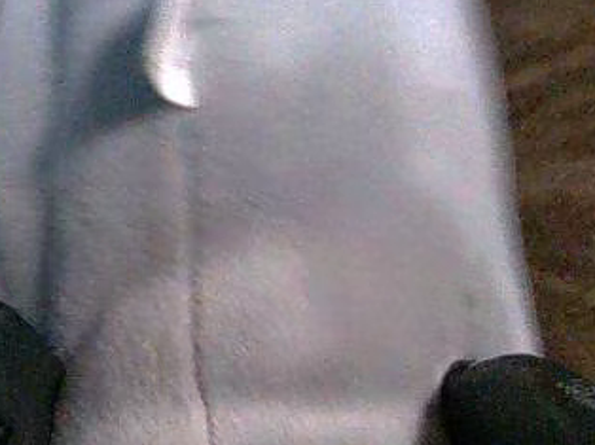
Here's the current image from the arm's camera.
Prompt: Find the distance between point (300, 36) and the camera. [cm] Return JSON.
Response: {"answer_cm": 9.8}

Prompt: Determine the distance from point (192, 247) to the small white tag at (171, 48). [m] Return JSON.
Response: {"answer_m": 0.024}

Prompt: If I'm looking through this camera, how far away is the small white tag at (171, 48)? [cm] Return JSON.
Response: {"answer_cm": 9.4}

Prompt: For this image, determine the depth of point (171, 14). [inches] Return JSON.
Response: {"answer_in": 3.7}

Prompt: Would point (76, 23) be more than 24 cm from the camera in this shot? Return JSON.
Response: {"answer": false}

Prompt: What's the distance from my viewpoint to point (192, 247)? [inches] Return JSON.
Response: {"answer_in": 3.6}

